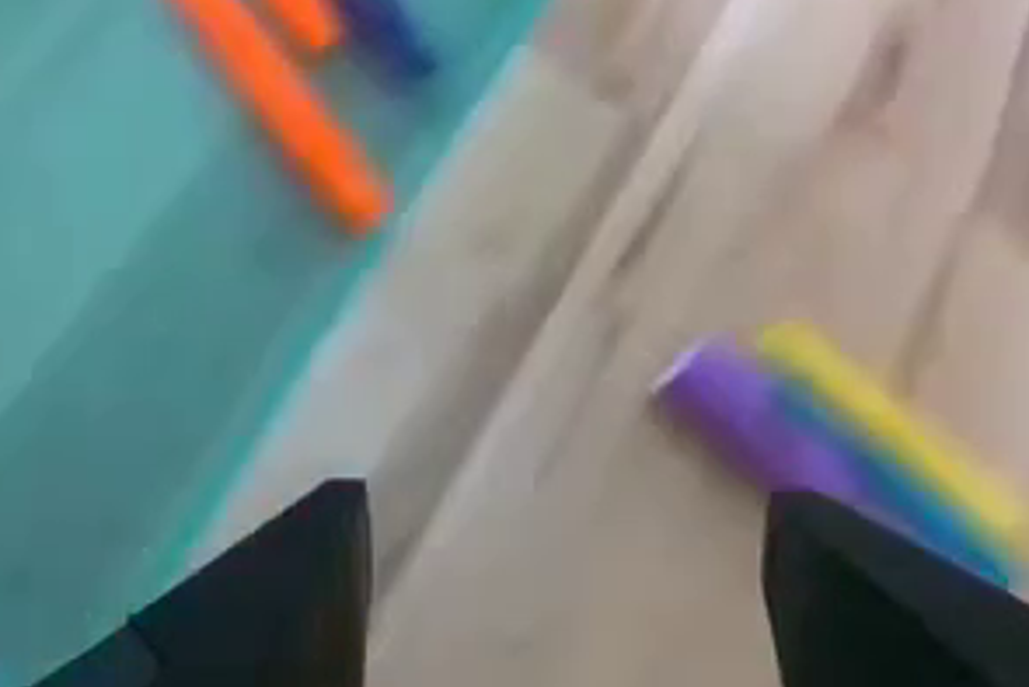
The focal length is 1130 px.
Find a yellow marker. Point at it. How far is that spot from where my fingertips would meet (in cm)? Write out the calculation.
Where the fingertips would meet: pixel (591, 545), depth: about 11.0 cm
Yellow marker: pixel (800, 353), depth: about 28.5 cm
Ahead = object depth - fingertip depth = 28.5 - 11.0 = 17.5 cm
Right of the fingertips: about 6.9 cm
Down from the fingertips: about -1.8 cm
Straight-line distance = sqrt(ahead^2 + right^2 + down^2) = sqrt(17.5^2 + 6.9^2 + (-1.8)^2) = 18.9 cm
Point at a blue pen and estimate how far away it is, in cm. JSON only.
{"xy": [381, 26], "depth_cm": 27.9}
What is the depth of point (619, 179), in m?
0.295
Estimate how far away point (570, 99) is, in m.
0.299
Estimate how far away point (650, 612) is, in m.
0.258
